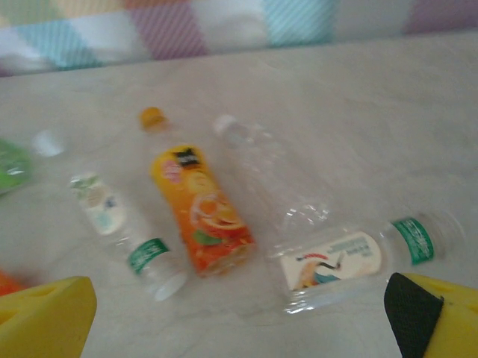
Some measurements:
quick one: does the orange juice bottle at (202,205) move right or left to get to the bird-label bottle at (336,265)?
Right
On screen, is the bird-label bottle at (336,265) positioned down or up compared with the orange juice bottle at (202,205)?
Down
